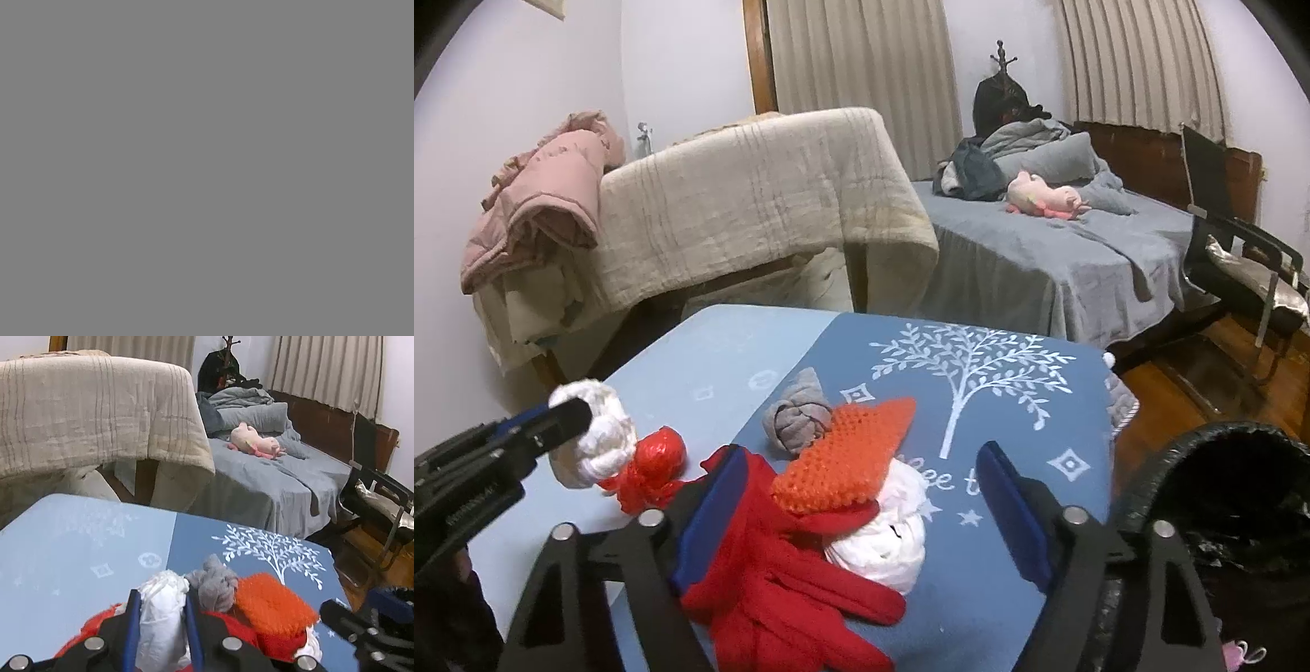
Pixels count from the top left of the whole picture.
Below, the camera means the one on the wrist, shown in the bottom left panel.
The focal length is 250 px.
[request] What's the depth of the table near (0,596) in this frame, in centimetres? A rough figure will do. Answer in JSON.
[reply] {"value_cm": 19}
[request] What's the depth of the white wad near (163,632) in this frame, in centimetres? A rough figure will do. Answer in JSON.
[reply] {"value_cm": 10}
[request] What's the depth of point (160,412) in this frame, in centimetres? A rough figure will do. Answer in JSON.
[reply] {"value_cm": 61}
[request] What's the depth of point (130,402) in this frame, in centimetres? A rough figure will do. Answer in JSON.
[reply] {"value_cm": 55}
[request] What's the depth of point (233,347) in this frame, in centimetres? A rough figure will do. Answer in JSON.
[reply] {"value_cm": 286}
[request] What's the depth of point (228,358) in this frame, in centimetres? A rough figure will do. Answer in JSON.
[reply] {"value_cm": 279}
